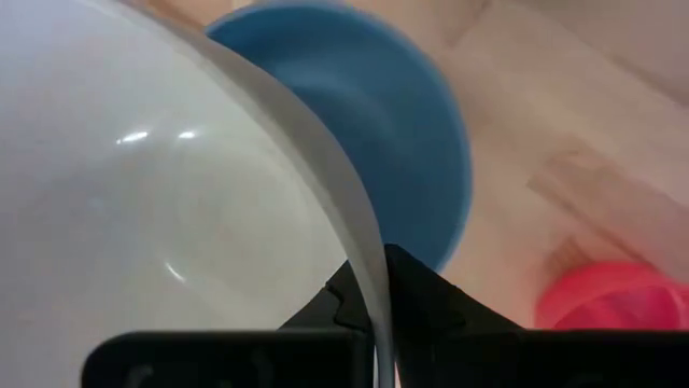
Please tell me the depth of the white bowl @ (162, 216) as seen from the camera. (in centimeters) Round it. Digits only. 14
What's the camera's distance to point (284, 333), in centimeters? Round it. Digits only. 4
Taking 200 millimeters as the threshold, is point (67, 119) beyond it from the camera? Nope
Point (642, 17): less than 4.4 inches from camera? Nope
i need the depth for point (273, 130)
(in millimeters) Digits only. 64
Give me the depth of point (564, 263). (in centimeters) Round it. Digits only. 25
